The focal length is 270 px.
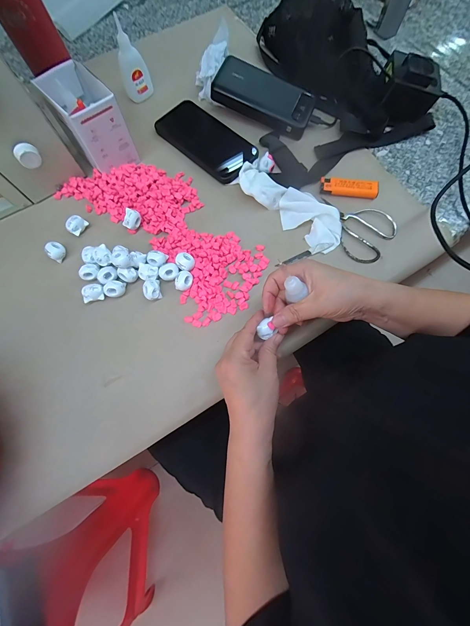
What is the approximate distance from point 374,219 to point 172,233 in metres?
0.286

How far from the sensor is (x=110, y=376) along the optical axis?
1.083ft

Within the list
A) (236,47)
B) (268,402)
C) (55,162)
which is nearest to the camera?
(268,402)

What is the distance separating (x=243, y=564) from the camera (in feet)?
0.750

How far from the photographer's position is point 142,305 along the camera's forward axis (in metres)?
0.350

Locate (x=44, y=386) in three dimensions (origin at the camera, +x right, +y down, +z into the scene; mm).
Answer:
(-231, 89, 323)

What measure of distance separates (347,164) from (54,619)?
96.8 centimetres

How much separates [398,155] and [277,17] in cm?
32.5

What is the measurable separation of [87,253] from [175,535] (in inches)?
40.30

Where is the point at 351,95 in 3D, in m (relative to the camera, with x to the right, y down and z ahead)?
(0.182, -0.339, 0.415)

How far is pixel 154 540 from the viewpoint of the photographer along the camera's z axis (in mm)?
900

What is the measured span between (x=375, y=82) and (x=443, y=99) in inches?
5.00

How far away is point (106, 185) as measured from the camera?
1.278ft

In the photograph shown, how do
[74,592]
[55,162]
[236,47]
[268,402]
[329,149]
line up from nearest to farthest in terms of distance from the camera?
1. [268,402]
2. [55,162]
3. [329,149]
4. [236,47]
5. [74,592]

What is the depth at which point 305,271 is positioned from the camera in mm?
281

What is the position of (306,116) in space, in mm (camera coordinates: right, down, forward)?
(110, -303, 411)

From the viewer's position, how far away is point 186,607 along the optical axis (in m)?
0.850

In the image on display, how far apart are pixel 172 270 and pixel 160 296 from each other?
1.46 inches

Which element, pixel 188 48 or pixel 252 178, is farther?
pixel 188 48

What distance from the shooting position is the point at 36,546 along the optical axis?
553mm

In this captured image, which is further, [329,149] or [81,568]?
[81,568]

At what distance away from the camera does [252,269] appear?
35.7 cm

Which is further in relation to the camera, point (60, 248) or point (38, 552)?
point (38, 552)
